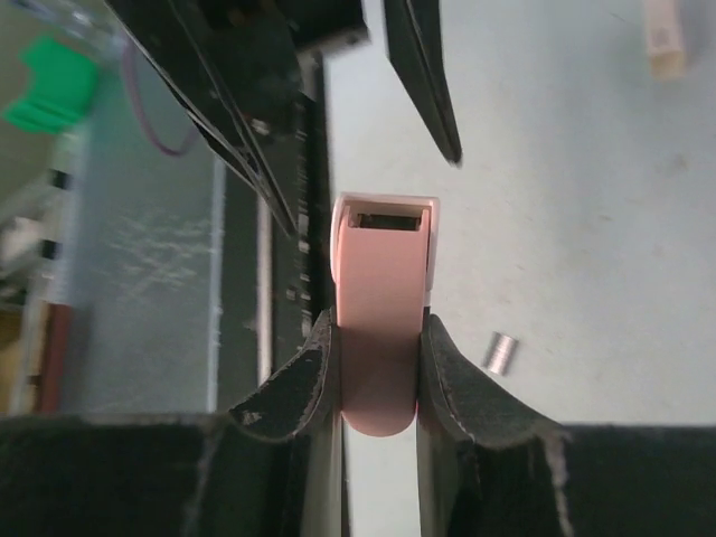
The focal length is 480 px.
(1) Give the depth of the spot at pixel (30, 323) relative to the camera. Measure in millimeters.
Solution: 722
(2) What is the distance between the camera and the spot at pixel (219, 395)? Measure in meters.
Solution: 0.470
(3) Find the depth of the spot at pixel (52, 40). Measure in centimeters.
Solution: 80.1
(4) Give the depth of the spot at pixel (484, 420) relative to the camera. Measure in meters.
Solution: 0.071
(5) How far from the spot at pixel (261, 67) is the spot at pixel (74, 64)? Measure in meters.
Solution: 0.778
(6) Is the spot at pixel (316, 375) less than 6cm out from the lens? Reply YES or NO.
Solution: NO.
